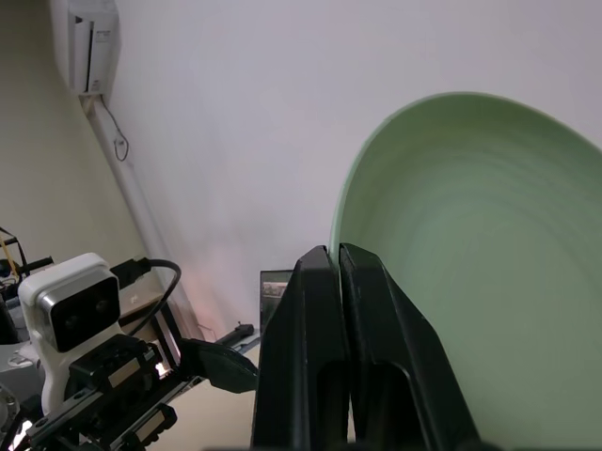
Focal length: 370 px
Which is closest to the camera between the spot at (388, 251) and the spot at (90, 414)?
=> spot at (388, 251)
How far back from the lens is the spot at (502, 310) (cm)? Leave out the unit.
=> 14.0
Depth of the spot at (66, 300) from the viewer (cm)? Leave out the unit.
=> 20.6
